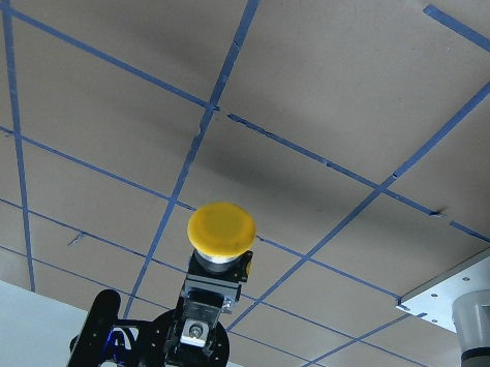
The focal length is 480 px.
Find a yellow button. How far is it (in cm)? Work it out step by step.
Position in the image: (221, 227)
Edge pixels: (187, 230), (255, 230)
Size in the image = 255 − 187 = 68 px
Real size ≈ 6.4 cm
Depth = focal length × real size ÷ size in the image = 480 × 6.4 ÷ 68 = 45.2 cm
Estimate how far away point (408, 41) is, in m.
0.45
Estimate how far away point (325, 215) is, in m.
0.71
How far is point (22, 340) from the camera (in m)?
1.49
